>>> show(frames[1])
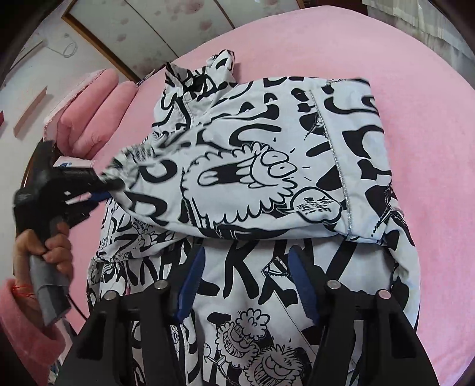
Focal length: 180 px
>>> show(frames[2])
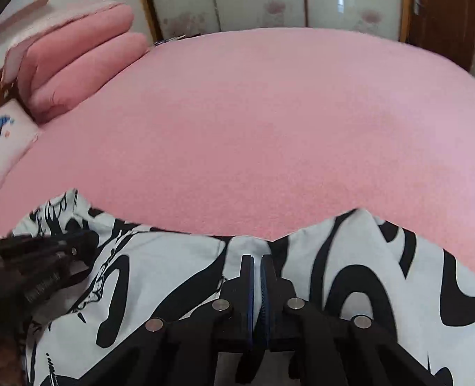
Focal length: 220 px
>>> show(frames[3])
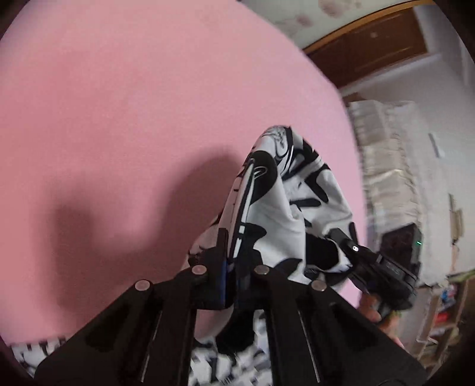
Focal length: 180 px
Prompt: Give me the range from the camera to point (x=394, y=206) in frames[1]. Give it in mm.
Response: 125 millimetres.

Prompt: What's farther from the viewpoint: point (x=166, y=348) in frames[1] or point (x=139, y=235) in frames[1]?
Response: Point (x=139, y=235) in frames[1].

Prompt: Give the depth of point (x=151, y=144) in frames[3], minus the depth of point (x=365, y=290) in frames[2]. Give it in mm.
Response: 124 millimetres.

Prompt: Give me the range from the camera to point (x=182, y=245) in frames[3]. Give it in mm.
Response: 207 millimetres.

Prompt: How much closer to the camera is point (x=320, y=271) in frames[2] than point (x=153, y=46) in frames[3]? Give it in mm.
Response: 129 millimetres.

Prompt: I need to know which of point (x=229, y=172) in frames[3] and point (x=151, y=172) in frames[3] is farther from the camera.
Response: Point (x=229, y=172) in frames[3].

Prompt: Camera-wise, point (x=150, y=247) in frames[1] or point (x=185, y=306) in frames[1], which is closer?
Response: Point (x=185, y=306) in frames[1].

